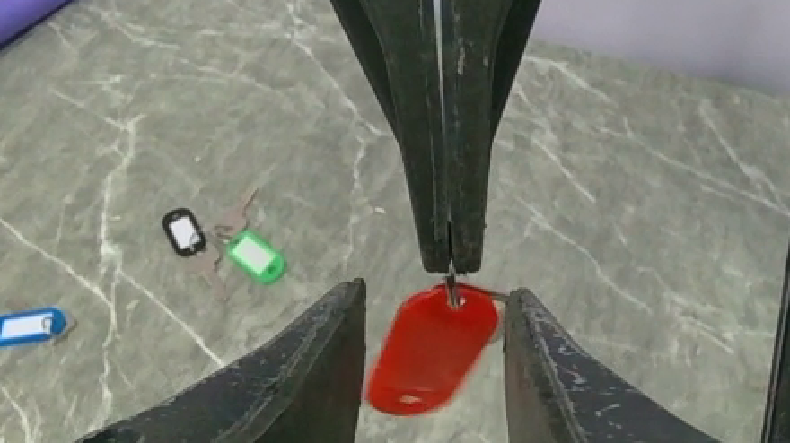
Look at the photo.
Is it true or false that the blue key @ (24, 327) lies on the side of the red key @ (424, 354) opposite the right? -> true
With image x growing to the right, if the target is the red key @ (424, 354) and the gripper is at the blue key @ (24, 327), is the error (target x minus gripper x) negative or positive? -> positive
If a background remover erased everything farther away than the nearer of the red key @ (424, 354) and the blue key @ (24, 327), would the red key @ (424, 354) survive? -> yes
